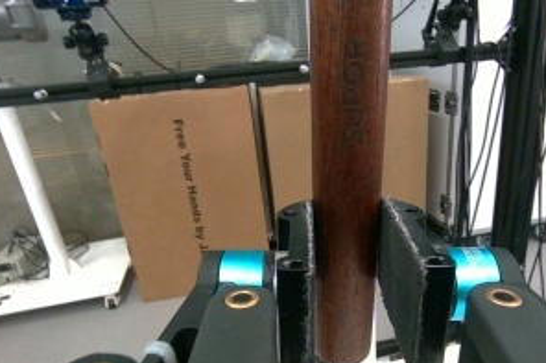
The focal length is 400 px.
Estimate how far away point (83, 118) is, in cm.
227.3
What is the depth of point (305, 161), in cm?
184.2
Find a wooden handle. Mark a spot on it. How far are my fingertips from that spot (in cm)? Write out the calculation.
Where the fingertips would meet: pixel (338, 250), depth ≈ 11.2 cm
Wooden handle: pixel (351, 23), depth ≈ 8.9 cm
Forward = object depth − fingertip depth = 8.9 − 11.2 = -2.3 cm
Right of the fingertips ≈ 0.1 cm
Down from the fingertips ≈ -5.3 cm
Distance = √(forward² + right² + down²) = √((-2.3)² + 0.1² + (-5.3)²) = 5.8 cm
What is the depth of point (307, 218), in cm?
10.2
